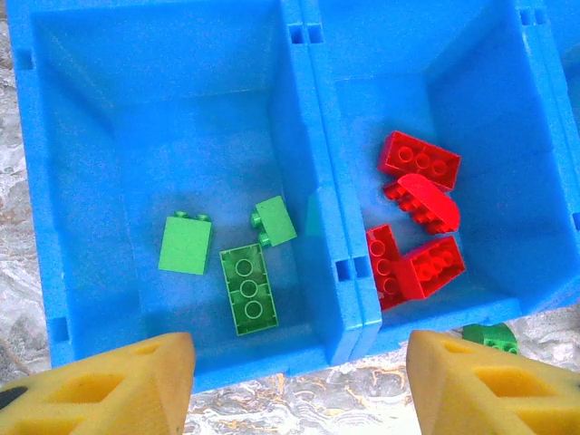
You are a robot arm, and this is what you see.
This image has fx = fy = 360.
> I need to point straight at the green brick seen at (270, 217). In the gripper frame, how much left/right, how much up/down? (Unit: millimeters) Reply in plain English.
The alignment correction needed for the green brick seen at (270, 217) in the gripper frame is 20 millimeters left and 35 millimeters down.
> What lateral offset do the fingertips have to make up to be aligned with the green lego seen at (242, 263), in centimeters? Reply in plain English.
Lining my fingers up with the green lego seen at (242, 263) takes a sideways move of 4.2 centimeters left.
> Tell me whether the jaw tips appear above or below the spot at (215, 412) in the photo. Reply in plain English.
The jaw tips appear above the spot at (215, 412) in the photo.
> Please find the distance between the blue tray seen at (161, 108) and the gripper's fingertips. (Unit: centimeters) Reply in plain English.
Distance from the claw tips to the blue tray seen at (161, 108) is estimated at 26.0 centimeters.
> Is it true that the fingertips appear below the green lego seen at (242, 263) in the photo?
Yes.
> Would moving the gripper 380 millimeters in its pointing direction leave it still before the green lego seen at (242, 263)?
no
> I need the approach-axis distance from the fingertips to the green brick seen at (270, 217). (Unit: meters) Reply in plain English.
The fingertips would come level with the green brick seen at (270, 217) after a forward move of 0.156 meters.
